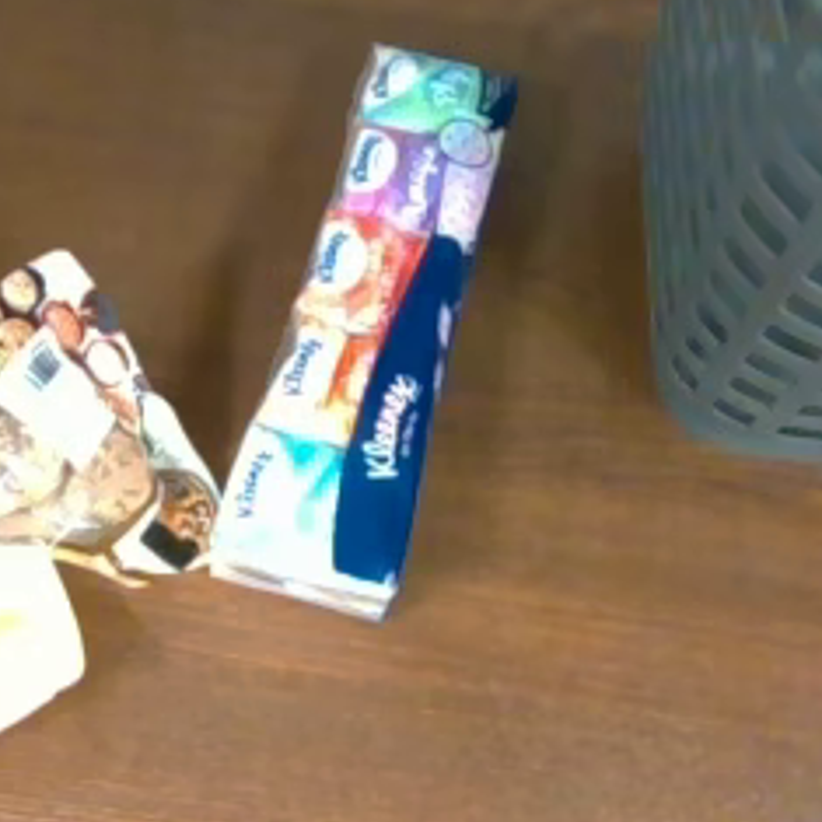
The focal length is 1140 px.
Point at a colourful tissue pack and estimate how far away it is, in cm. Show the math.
Pixel: (323, 480)
Opposite edges: (296, 310), (445, 347)
Size in the image = √((445 − 296)² + (347 − 310)²) = 154 px
Real size ≈ 6.4 cm
Depth = focal length × real size ÷ size in the image = 1140 × 6.4 ÷ 154 = 47.4 cm
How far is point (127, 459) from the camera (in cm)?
47.1
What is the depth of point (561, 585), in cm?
48.0
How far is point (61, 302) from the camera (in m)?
0.457
